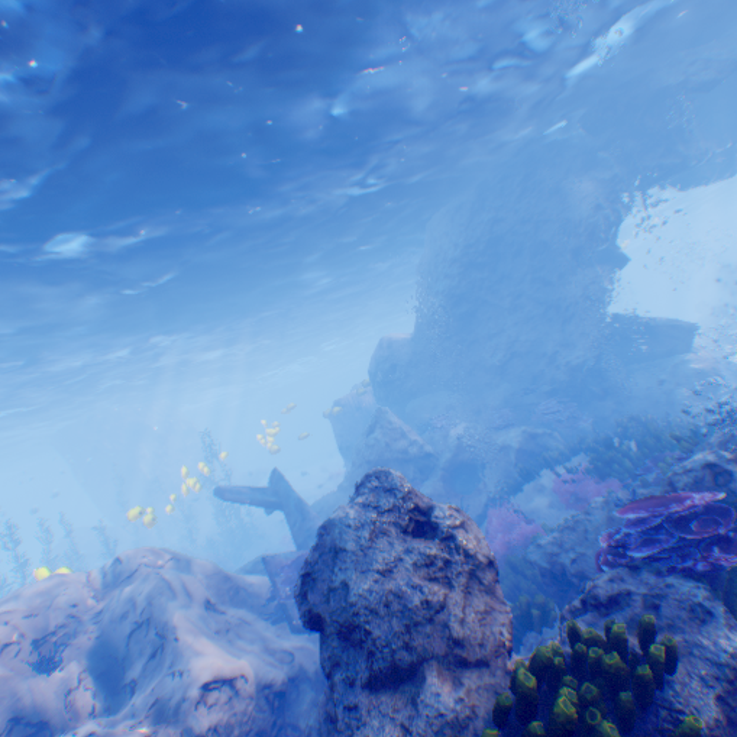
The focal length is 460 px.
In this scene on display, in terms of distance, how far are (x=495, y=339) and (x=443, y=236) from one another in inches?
206

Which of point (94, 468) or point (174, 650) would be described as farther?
point (94, 468)

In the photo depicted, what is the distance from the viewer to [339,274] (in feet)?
85.2

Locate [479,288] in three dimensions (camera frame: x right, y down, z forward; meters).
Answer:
(5.08, -3.58, 20.73)

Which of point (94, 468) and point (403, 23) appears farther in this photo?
point (94, 468)

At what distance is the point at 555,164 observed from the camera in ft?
59.8

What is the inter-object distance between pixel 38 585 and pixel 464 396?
1707 centimetres

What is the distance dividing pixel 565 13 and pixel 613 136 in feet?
24.2

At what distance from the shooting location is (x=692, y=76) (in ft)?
47.3

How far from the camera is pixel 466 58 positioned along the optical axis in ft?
37.4

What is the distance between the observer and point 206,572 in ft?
38.2

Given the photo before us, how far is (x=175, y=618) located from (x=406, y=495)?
6025 millimetres

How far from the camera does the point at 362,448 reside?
18.8 metres

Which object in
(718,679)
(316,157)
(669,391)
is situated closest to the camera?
(718,679)

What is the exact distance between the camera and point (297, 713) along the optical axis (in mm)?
8656

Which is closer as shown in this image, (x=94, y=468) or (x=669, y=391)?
(x=669, y=391)

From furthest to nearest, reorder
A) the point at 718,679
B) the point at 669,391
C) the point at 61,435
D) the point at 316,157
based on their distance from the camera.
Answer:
the point at 61,435
the point at 669,391
the point at 316,157
the point at 718,679

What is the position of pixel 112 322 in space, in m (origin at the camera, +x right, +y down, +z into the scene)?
(-11.34, -2.05, 21.07)

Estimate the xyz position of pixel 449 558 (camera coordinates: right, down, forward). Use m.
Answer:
(0.90, 2.07, 5.01)

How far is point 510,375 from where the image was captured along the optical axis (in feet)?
67.5

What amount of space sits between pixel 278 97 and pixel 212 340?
22.4m

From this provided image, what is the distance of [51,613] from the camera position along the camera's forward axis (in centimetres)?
988

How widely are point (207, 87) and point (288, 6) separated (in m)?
2.34
